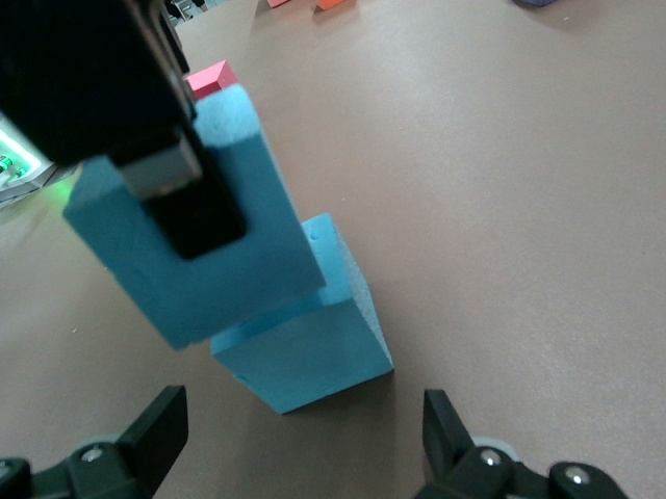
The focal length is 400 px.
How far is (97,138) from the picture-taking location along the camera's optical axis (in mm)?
85

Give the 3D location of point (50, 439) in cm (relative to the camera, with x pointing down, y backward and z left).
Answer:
(11.6, -24.5, 17.5)

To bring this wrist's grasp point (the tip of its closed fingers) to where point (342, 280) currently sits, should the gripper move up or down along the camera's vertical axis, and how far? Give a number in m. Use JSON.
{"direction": "up", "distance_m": 0.048}

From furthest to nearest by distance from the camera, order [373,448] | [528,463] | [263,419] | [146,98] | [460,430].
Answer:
[263,419]
[373,448]
[528,463]
[460,430]
[146,98]

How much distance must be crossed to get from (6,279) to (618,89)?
57.4 centimetres

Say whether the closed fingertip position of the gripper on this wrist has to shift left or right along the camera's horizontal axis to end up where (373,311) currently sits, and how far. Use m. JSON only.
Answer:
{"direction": "right", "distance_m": 0.030}

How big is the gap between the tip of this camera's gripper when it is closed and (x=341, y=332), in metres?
0.030

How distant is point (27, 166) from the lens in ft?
1.945

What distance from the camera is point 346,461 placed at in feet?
0.565

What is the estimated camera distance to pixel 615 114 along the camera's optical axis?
25.1 cm

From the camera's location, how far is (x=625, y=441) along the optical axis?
5.55 inches

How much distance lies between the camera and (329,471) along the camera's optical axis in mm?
172

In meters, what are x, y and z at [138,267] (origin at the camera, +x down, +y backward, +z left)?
(0.005, -0.119, 0.058)

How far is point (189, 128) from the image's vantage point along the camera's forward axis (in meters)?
0.093

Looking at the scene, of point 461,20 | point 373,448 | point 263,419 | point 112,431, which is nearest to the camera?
point 373,448

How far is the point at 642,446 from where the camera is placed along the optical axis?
5.45 inches

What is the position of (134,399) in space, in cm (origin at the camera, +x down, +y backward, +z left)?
(9.0, -24.1, 12.1)

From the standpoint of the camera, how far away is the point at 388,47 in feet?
1.499

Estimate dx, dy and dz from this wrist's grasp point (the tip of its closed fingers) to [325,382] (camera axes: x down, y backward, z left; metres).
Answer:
(0.001, -0.022, -0.006)

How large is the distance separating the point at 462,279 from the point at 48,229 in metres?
0.484

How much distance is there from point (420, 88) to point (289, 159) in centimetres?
13.6

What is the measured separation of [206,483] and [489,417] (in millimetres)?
133

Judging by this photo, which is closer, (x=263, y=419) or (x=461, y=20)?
(x=263, y=419)

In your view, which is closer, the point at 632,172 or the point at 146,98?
the point at 146,98

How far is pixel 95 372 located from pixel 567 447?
10.94 inches

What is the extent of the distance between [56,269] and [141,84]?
0.393 metres

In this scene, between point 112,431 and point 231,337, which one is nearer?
point 231,337
